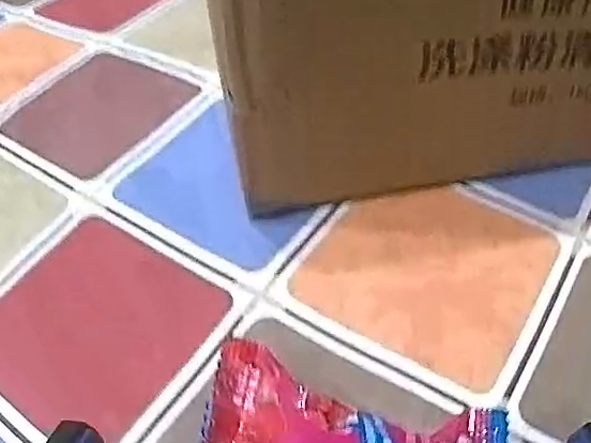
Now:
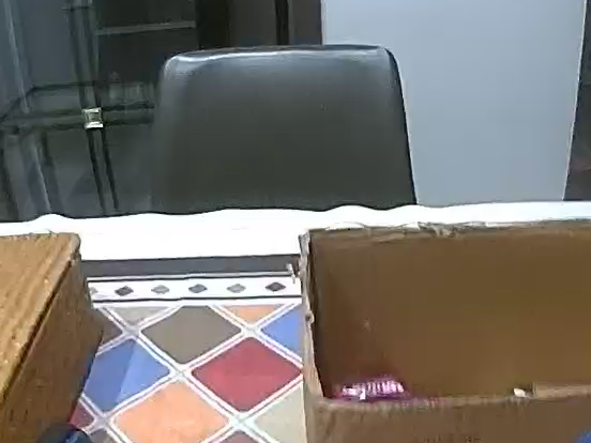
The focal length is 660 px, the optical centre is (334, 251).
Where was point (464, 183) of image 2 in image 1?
out of view
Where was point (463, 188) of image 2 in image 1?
out of view
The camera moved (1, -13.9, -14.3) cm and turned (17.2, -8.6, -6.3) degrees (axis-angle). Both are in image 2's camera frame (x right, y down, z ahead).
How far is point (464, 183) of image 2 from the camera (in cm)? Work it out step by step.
In image 1: out of view, so can't triangulate
Estimated depth ≈ 155.2 cm
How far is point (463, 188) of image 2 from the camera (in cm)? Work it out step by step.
In image 1: out of view, so can't triangulate
Estimated depth ≈ 156.0 cm
